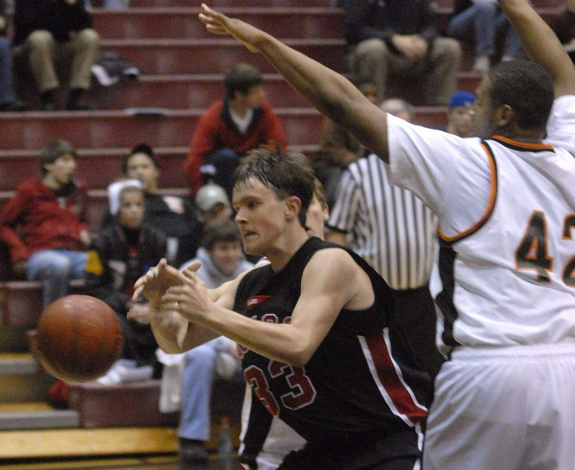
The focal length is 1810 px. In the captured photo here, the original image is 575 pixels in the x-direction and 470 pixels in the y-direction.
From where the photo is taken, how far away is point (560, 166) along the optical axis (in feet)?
16.9

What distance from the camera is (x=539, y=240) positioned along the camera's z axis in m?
5.01

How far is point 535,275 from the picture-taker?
4.98 meters

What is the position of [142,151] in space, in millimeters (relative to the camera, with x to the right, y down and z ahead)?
(-1087, -623, 13578)

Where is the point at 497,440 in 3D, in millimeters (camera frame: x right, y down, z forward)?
(568, 555, 4902)

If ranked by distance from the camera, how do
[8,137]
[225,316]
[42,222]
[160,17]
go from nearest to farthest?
1. [225,316]
2. [42,222]
3. [8,137]
4. [160,17]

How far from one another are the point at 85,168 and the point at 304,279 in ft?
31.6

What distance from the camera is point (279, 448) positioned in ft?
19.7

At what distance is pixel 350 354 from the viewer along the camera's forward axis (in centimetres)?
555

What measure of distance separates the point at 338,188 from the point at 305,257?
16.9 ft

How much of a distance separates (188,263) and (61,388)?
1181 millimetres

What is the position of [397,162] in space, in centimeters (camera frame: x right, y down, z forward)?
(30, -20, 499)

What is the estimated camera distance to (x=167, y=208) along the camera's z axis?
12961 mm

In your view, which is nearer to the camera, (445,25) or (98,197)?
(98,197)

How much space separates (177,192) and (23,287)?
2434mm

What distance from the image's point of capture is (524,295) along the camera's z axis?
4.98 m

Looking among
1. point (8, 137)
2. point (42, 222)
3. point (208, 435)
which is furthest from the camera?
point (8, 137)

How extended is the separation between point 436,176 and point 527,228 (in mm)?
289

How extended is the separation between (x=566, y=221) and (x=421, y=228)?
17.0ft

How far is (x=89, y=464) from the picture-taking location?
11.0 meters

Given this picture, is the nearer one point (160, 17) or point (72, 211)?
point (72, 211)

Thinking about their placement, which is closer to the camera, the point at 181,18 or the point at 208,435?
the point at 208,435

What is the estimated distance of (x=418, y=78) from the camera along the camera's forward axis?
16.8m
